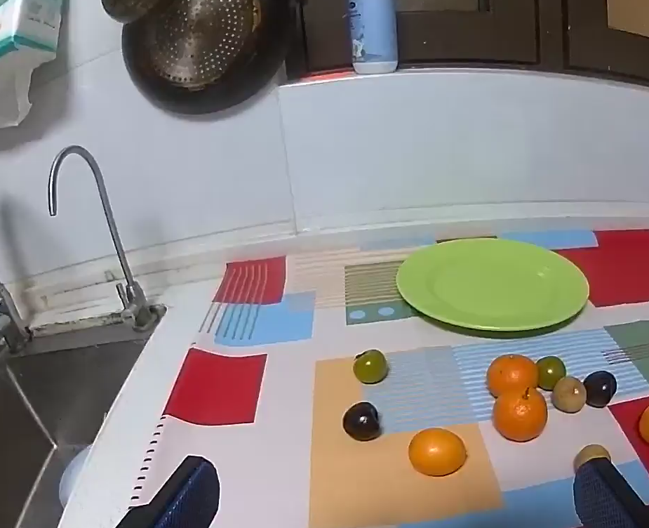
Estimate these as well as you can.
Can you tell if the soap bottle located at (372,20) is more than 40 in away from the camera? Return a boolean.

False

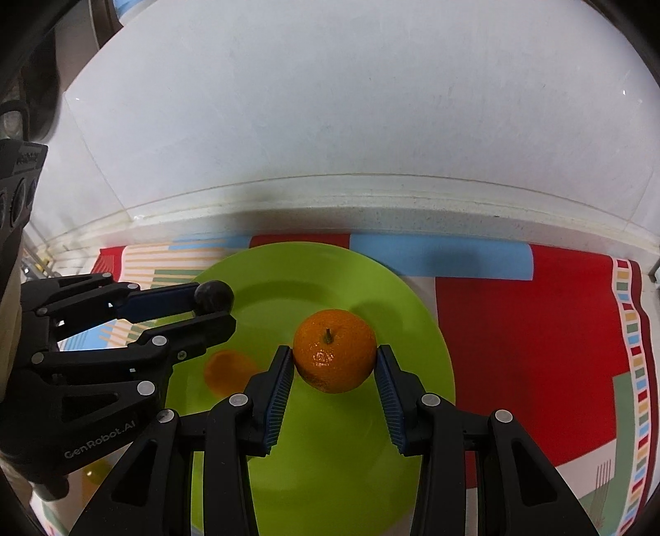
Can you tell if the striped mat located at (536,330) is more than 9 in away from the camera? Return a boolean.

False

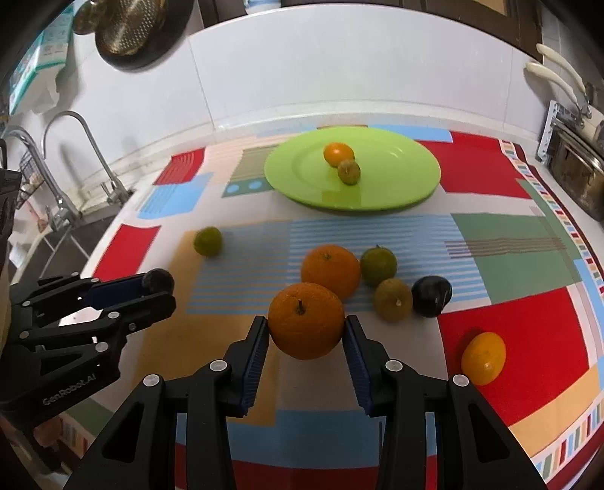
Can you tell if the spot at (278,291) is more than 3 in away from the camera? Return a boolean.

True

